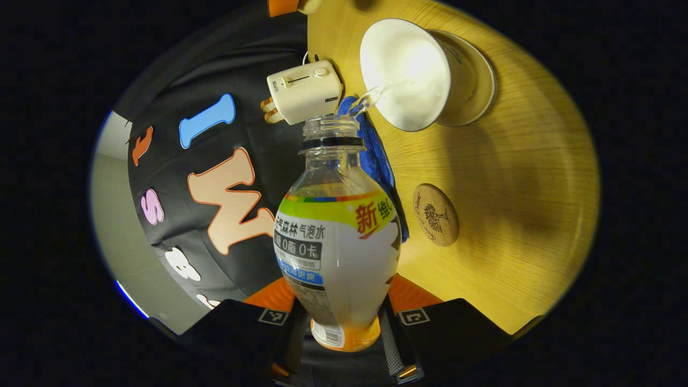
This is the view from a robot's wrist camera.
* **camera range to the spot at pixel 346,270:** 6.8cm.
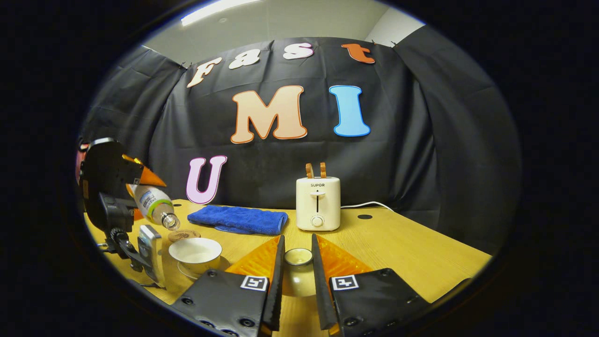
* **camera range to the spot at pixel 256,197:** 75.6cm.
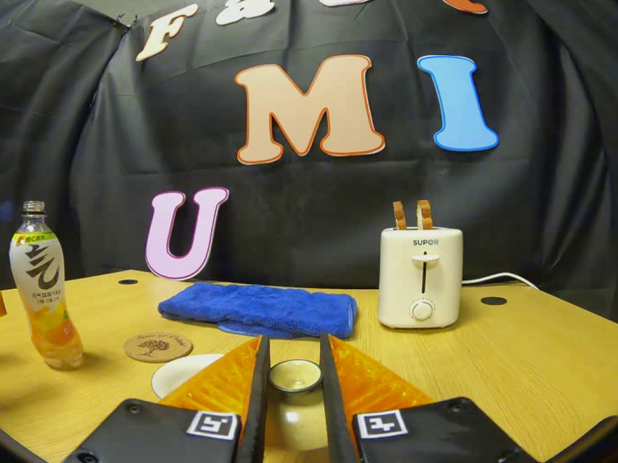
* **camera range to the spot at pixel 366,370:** 10.9cm.
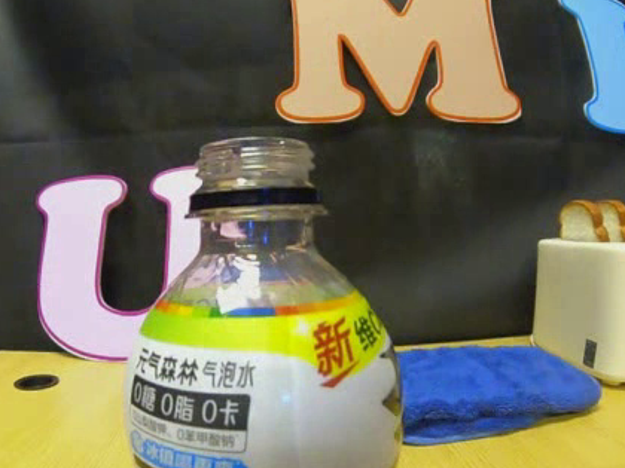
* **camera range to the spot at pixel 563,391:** 37.7cm.
